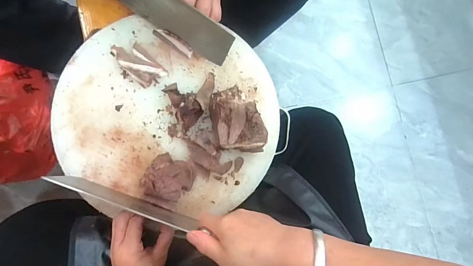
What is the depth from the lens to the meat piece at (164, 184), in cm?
42.9
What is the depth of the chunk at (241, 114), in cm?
43.8
